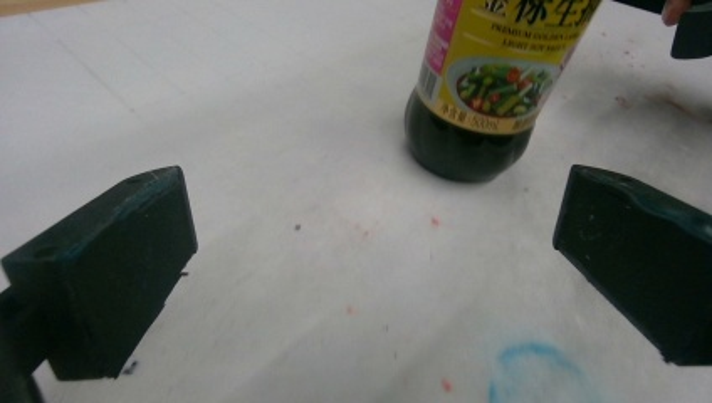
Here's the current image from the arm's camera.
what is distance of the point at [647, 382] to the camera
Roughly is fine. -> 0.19 meters.
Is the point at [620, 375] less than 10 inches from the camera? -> Yes.
